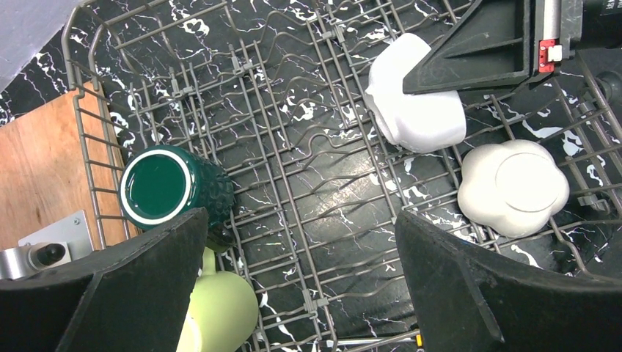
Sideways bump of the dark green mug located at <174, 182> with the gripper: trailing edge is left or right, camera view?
right
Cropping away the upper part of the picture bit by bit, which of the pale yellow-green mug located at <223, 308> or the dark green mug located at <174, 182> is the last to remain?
the pale yellow-green mug
